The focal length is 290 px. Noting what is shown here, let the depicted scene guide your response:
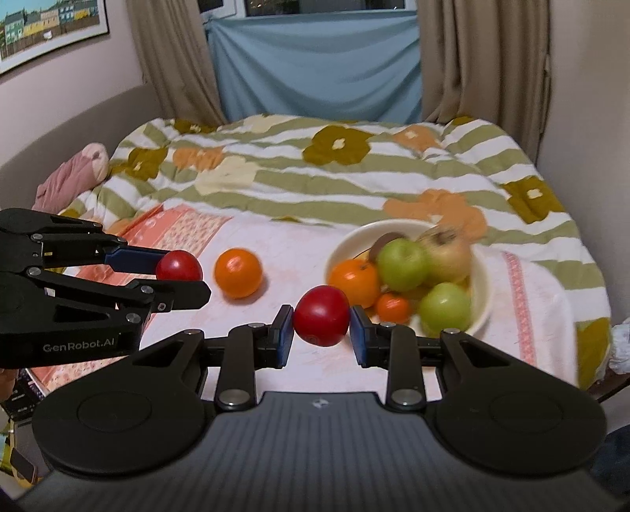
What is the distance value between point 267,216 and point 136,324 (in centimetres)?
73.8

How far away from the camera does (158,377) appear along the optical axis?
0.193ft

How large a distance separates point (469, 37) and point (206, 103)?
1387 millimetres

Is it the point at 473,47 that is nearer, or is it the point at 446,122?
the point at 473,47

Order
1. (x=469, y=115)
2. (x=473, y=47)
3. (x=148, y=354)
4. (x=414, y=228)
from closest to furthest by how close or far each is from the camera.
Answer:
(x=148, y=354), (x=414, y=228), (x=473, y=47), (x=469, y=115)

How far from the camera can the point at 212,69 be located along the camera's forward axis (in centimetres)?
136.6

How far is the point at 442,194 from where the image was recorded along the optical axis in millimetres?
784

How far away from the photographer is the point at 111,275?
404mm

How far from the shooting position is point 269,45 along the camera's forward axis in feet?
4.329

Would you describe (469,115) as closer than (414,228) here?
No

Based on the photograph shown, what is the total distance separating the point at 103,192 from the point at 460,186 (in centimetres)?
125.5

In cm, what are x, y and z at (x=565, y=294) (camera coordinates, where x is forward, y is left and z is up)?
(27.3, -31.5, -6.5)

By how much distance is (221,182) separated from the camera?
3.146 ft

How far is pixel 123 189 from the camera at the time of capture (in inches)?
36.63

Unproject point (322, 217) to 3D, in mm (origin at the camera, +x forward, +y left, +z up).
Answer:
(778, -9, 70)

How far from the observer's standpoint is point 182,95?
4.698 feet

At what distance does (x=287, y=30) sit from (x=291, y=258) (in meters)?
1.430

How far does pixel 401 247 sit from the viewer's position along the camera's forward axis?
0.285m

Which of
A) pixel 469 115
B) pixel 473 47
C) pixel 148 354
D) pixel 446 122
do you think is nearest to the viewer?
pixel 148 354

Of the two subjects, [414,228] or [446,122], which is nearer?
[414,228]

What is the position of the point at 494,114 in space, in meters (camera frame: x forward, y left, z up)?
(1.071, -0.796, 0.586)

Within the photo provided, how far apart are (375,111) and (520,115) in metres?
0.772

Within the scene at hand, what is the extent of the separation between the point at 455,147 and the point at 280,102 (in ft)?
3.289
